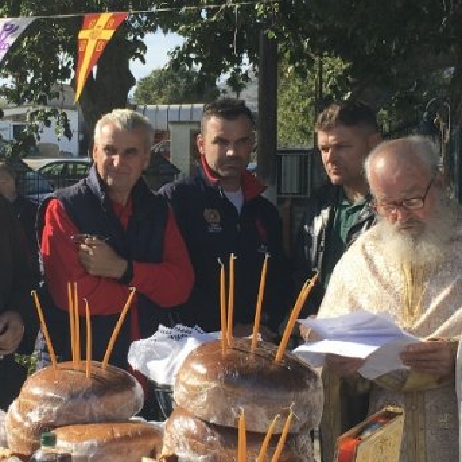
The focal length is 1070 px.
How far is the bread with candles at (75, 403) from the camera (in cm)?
294.7
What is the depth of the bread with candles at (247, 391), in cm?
265.2
